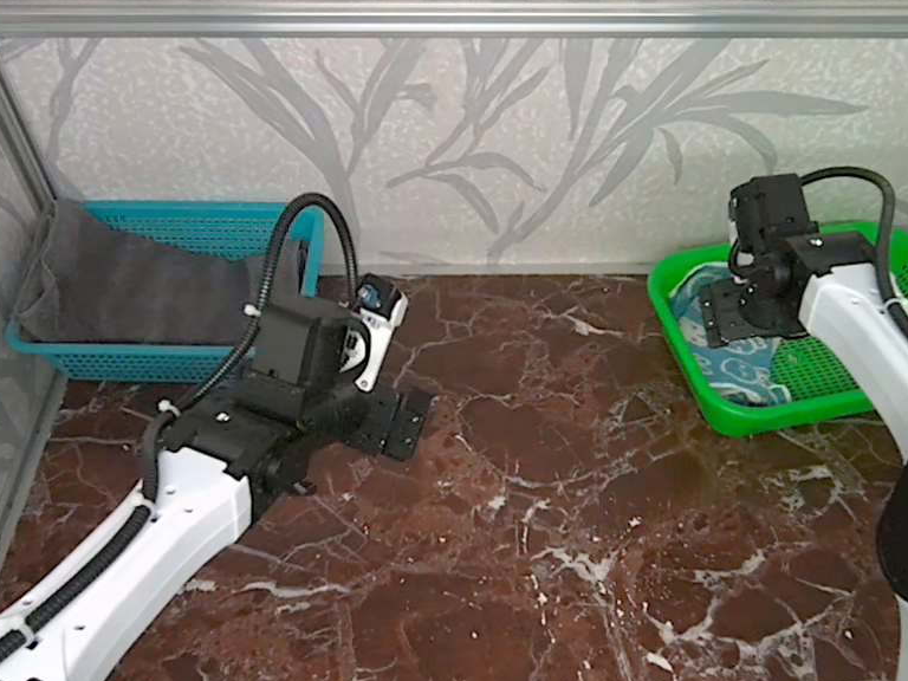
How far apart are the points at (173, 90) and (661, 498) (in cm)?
76.0
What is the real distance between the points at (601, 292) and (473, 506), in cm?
38.8
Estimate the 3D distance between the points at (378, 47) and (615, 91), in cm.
29.2
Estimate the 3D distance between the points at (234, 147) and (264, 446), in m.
0.652
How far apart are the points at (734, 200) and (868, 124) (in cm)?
41.3
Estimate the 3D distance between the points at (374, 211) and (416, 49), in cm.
25.1
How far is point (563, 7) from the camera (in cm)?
97.3
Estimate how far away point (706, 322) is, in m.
0.927
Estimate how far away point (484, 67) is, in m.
1.042
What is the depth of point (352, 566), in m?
0.953
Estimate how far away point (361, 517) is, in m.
0.989
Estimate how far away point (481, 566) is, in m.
0.953
